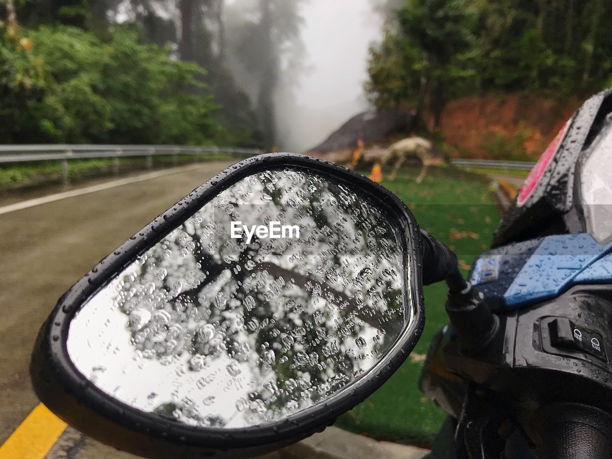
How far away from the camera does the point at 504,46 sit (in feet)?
52.9

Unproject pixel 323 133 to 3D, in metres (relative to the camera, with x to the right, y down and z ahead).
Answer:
(0.82, -4.37, 18.31)

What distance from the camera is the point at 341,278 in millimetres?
845

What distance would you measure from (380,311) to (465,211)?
7074 mm

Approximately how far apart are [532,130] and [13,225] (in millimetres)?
17735

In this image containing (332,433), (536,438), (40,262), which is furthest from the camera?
(40,262)

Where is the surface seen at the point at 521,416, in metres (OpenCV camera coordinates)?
(0.45, 0.39, 0.84)

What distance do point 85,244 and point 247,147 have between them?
17.5 meters

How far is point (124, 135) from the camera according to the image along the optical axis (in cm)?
1378

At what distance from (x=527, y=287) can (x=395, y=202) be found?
0.39 metres

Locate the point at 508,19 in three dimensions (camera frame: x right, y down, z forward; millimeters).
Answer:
(7746, -8019, 15336)

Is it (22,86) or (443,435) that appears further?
(22,86)

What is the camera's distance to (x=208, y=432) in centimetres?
42

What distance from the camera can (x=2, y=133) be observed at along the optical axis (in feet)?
27.5

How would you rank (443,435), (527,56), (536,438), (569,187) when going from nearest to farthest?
1. (536,438)
2. (569,187)
3. (443,435)
4. (527,56)

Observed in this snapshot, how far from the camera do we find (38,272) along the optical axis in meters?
3.50

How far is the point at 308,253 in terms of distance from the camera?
832 mm

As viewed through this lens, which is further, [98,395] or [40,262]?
[40,262]

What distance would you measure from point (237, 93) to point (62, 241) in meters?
22.3

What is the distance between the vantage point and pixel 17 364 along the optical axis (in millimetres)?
2236

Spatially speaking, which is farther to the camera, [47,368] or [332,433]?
[332,433]

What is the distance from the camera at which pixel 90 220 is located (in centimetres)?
536

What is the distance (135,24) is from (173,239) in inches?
801
